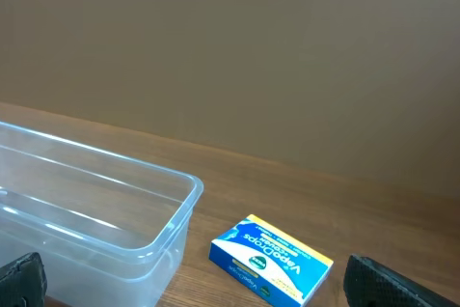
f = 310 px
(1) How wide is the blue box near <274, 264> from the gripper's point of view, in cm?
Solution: 11.0
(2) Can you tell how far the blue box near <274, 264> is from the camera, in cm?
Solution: 33.0
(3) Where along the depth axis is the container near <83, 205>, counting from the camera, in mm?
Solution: 397
